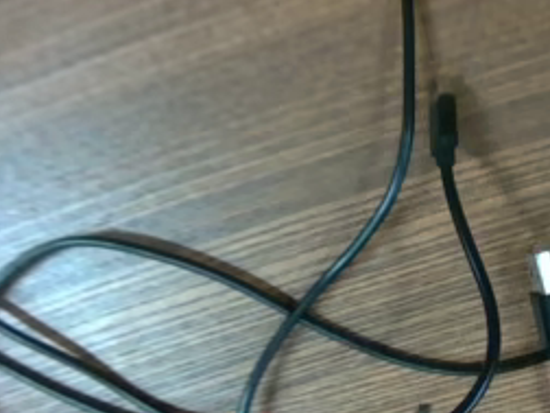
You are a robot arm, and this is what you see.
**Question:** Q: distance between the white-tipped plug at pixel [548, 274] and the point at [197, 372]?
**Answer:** 0.114 m

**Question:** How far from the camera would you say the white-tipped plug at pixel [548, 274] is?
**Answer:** 0.191 m

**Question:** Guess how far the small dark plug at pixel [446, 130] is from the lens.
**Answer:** 0.196 m

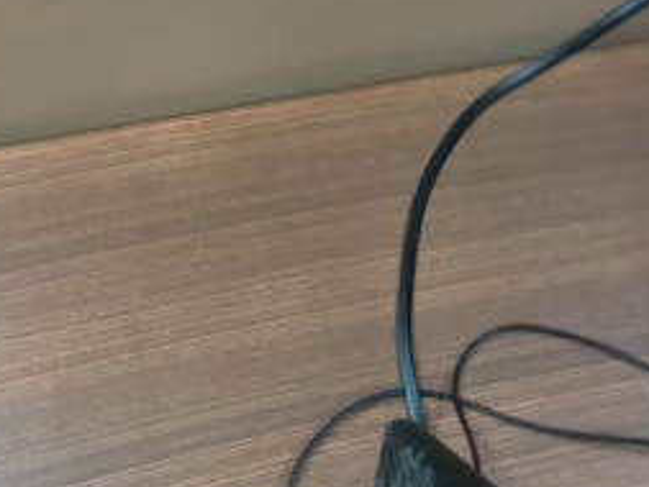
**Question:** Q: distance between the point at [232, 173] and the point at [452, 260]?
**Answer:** 0.154 m

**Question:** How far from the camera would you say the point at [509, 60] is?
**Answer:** 0.657 m

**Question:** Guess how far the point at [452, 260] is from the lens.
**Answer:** 0.552 m

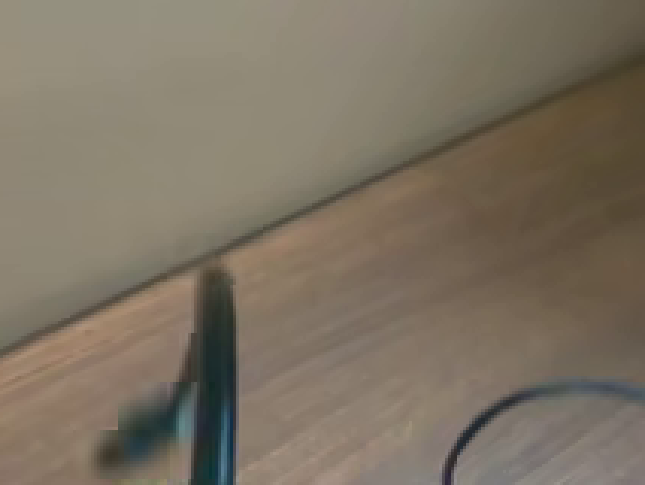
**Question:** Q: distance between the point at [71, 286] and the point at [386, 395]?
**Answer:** 0.207 m

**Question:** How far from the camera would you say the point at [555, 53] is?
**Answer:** 0.871 m

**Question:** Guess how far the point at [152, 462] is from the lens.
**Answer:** 0.552 m

